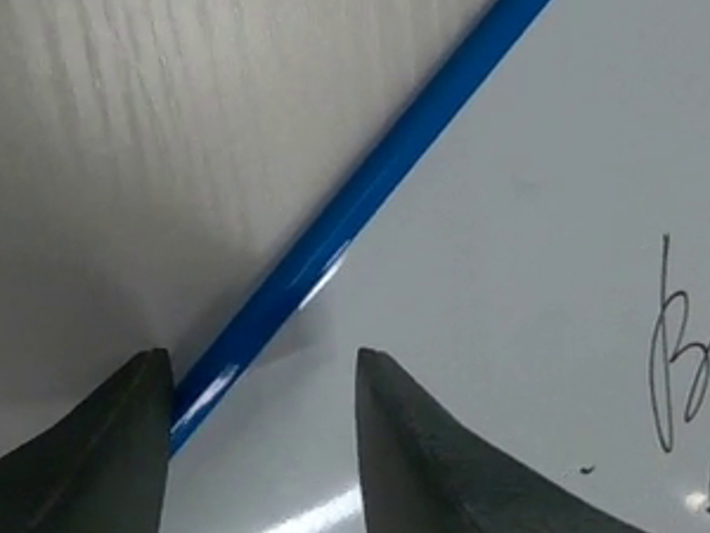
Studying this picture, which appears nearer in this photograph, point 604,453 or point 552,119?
point 552,119

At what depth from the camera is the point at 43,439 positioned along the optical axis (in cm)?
9.9

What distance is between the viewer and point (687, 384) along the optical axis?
0.221m

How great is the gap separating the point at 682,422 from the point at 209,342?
5.06 inches

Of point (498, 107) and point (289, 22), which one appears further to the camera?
point (498, 107)

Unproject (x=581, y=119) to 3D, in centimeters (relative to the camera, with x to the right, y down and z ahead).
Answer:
(4.1, -2.7, 17.5)

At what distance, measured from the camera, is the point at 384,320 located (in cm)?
16.8

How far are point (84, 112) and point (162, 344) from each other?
0.132 ft

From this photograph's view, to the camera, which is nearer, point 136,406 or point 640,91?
point 136,406

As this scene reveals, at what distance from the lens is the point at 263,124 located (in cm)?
14.2

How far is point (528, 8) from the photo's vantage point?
0.525ft

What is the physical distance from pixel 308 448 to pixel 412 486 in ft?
0.252

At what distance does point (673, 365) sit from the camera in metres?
0.215

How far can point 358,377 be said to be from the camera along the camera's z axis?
15.5 cm

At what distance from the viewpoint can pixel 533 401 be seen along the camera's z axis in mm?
195

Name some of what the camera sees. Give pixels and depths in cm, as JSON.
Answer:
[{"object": "whiteboard", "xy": [571, 178], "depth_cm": 17.9}]

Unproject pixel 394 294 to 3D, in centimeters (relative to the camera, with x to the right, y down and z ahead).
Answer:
(0.6, 0.5, 16.7)

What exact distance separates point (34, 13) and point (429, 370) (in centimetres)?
9.8
